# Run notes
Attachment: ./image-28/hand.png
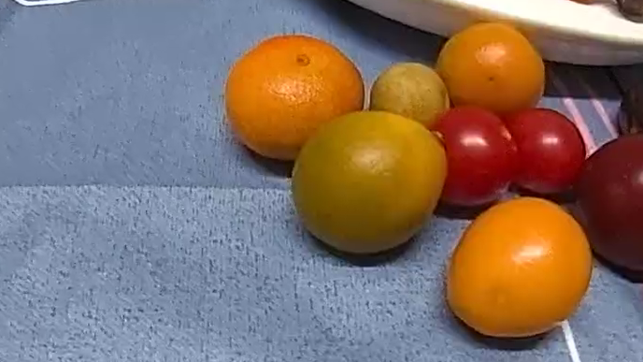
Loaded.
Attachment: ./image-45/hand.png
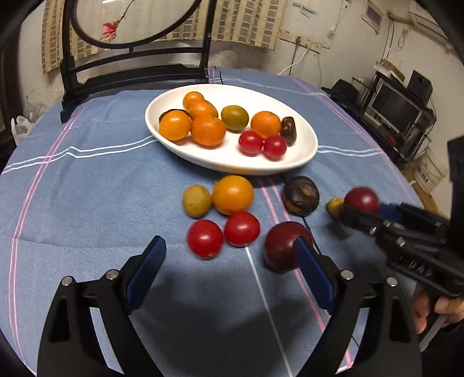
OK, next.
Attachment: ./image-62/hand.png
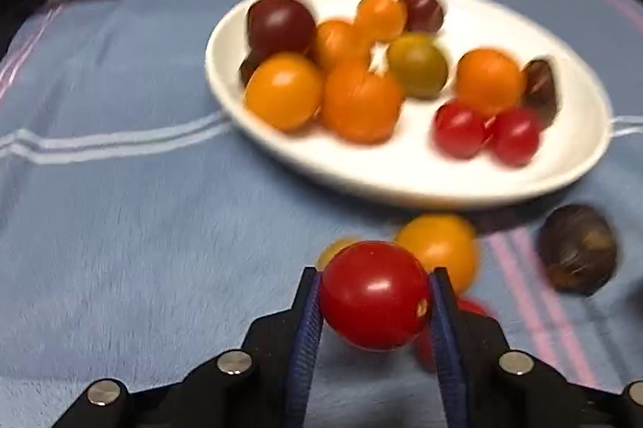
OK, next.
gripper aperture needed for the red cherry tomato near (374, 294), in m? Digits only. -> 0.028
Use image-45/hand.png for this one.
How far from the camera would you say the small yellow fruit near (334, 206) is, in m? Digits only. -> 0.175
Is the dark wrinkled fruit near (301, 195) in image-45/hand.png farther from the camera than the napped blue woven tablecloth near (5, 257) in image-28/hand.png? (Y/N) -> Y
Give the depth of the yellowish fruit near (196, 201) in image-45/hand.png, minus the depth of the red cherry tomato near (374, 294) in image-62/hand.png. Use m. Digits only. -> 0.047
